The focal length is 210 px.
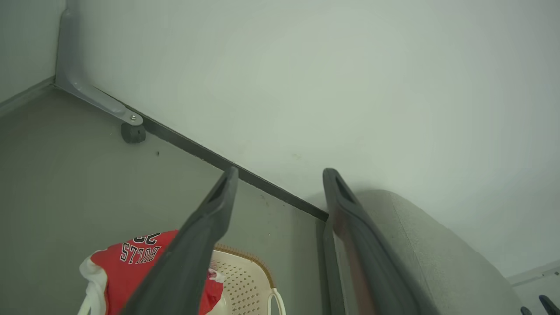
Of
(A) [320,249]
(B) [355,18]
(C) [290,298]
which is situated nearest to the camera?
(B) [355,18]

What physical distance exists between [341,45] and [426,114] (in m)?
0.31

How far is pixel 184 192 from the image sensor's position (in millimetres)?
587

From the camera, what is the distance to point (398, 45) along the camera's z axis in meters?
0.46

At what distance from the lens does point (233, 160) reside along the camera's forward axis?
27.45 inches

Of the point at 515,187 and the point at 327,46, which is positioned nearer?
the point at 327,46

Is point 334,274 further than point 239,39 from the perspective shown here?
Yes

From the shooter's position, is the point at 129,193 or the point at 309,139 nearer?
the point at 129,193

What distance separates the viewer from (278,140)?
0.64m

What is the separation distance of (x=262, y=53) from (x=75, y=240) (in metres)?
0.54

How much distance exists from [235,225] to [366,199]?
1.413ft

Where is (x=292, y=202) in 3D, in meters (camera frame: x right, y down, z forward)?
(0.044, 0.140, 0.826)

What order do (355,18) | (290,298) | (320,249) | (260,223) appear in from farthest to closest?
(320,249)
(260,223)
(290,298)
(355,18)

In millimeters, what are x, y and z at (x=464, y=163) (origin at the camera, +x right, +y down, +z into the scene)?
(603, -8, 675)

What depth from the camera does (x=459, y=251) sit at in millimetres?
644

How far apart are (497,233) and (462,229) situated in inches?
8.29

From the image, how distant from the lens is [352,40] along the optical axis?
459mm

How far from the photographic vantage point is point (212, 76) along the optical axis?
1.702ft

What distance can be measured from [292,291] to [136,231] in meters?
0.45

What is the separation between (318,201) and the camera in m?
0.82

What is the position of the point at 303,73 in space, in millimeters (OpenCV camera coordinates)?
(54, -226, 511)

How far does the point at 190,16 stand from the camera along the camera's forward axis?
1.424 feet

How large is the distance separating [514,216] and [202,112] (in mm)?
1309
